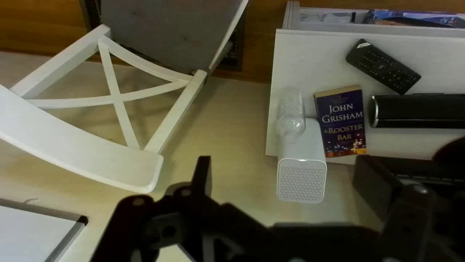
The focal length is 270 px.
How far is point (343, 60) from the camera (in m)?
0.619
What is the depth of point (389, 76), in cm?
59.2
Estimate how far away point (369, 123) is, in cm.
65.0
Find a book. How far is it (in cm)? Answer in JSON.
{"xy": [338, 102], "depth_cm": 64.5}
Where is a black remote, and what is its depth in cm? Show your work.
Location: (372, 61)
Edges: (352, 48), (412, 86)
Apparent span = √((412 − 352)² + (86 − 48)²) = 71 px
True span ≈ 16.5 cm
Distance = focal length × true span ÷ apparent span = 270 × 16.5 ÷ 71 = 62.7 cm
